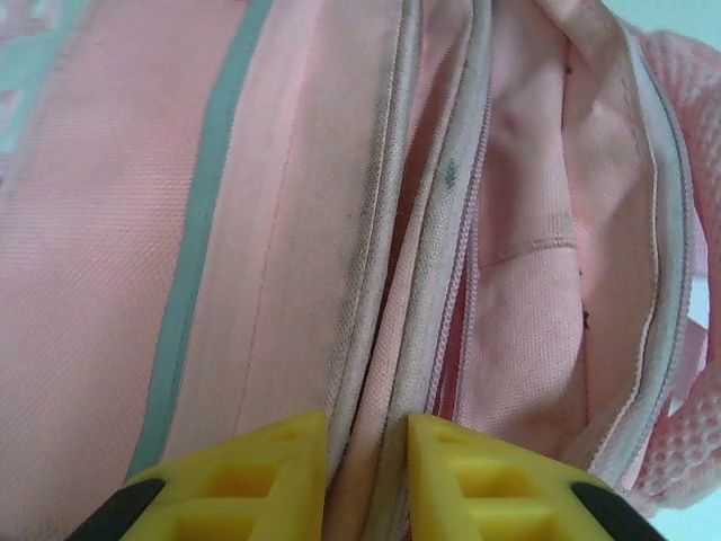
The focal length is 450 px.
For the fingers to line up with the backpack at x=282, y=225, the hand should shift 0.023 metres left.
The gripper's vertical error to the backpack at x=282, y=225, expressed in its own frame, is 0.029 metres up.
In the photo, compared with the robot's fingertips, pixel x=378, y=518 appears lower.
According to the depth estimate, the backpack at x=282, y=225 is 0.123 metres from the camera.
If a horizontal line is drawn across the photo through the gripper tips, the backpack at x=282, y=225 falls above it.
